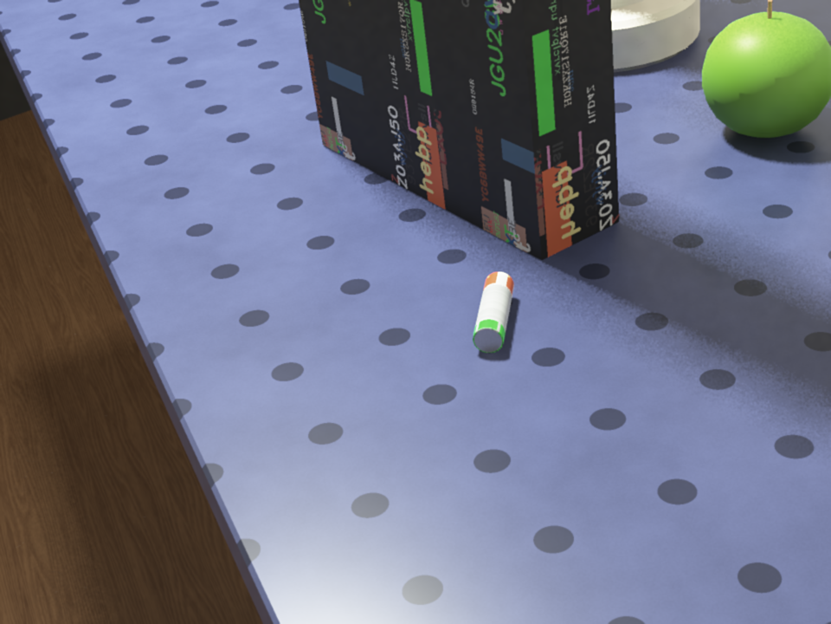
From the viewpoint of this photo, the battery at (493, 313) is 0.620 m away.
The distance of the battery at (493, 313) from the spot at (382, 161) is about 0.190 m.
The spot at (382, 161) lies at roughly 0.778 m from the camera.
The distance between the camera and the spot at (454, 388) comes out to 0.597 m.
